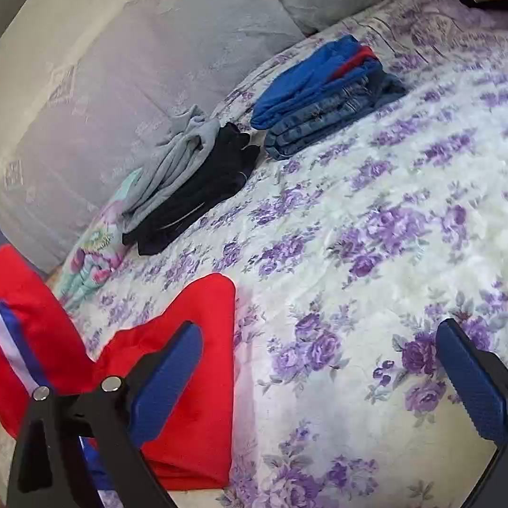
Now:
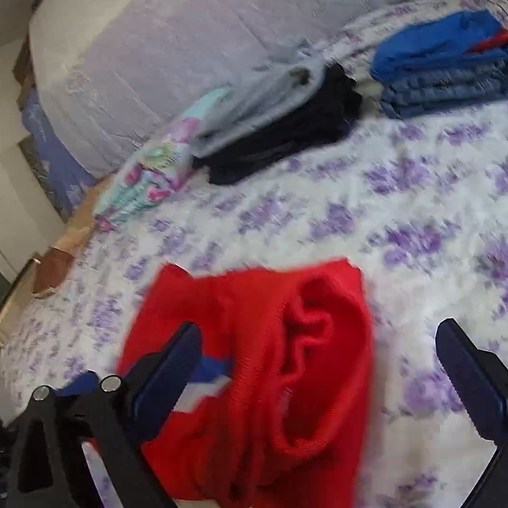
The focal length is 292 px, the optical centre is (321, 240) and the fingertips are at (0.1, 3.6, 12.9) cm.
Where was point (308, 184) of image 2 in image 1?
[211, 233]
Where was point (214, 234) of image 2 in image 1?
[147, 295]
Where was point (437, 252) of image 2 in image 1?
[299, 253]
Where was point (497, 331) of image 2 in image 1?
[346, 296]
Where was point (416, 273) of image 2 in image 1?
[283, 274]
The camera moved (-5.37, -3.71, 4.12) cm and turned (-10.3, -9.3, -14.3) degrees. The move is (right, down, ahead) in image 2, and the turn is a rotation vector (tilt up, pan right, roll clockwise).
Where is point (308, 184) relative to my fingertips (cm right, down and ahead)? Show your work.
Same point in image 1: (211, 233)
Lens distortion: too large to triangulate
Estimated depth ≈ 32.7 cm
Right of the camera = (x - centre x) * depth / focal length = (308 - 321) * 32.7 / 292 = -1.5 cm
Down from the camera = (y - centre y) * depth / focal length = (184 - 240) * 32.7 / 292 = -6.3 cm
Offset = (right, down, depth) - fingertips = (-1.5, -6.3, 32.7) - (0.1, 3.6, 12.9) = (-1.6, -9.9, 19.8) cm
Between the fingers? no
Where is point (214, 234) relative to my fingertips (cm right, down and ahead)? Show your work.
Same point in image 1: (147, 295)
Lens distortion: too large to triangulate
Estimated depth ≈ 35.3 cm
Right of the camera ≈ -13.6 cm
Down from the camera ≈ -0.7 cm
Offset = (right, down, depth) - fingertips = (-13.6, -0.7, 35.3) - (0.1, 3.6, 12.9) = (-13.7, -4.3, 22.4) cm
Between the fingers? no
